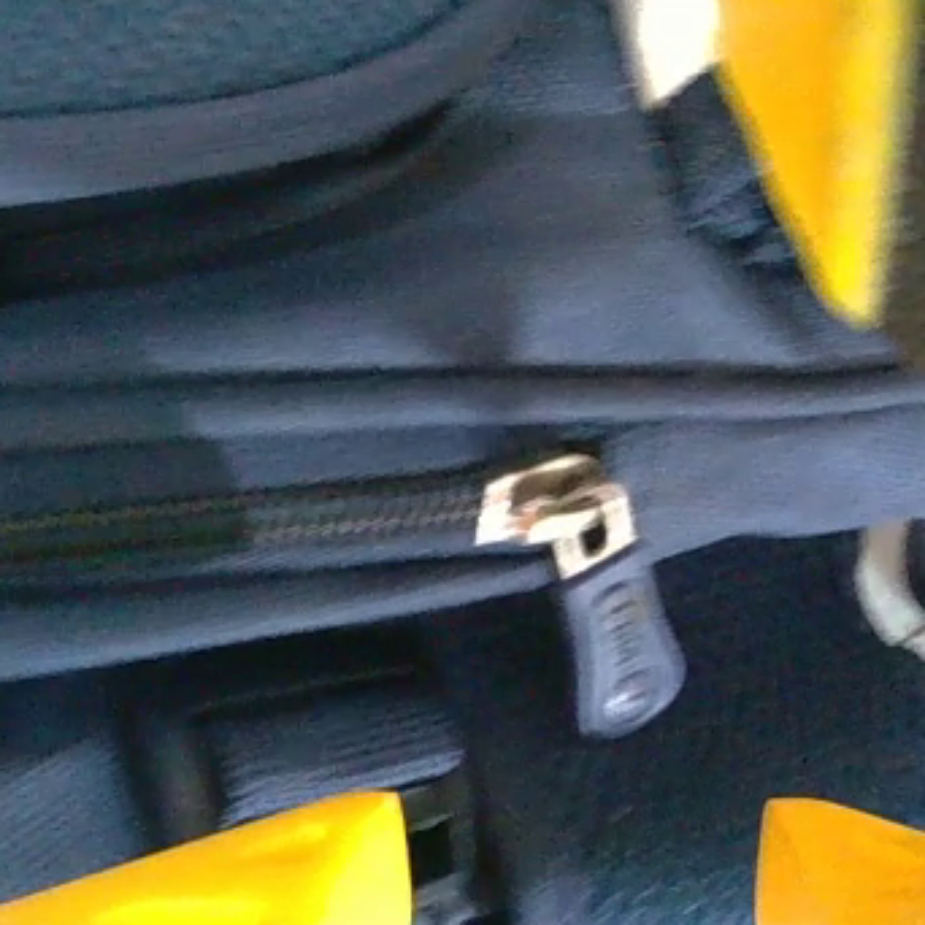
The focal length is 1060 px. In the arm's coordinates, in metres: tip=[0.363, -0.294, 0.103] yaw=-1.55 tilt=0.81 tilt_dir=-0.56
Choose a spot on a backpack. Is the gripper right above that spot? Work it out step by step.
Backpack: pixel (120, 41)
Going straight down, the gripper lands at: (442, 807)
Error right in the picture ≈ -0.044 m
Error up in the picture ≈ 0.062 m
Picture right, in the arm's axes = (cos(yaw), sin(yaw)) = (cos(-1.55), sin(-1.55)) = (0.021, -1.000)
Picture up, in the arm's axes = (-sin(yaw), cos(yaw)) = (1.000, 0.021)
Move = error right × picture right + error up × picture up = -0.044 × (0.021, -1.000) + 0.062 × (1.000, 0.021) = (0.061, 0.045) m
Goal = tip + move = (0.363, -0.294) + (0.061, 0.045) = (0.424, -0.249) m
Length of the move = √(0.061² + 0.045²) = 0.076 m
Lined up (within 0.02 m)? 0.076 ≥ 0.02, so no
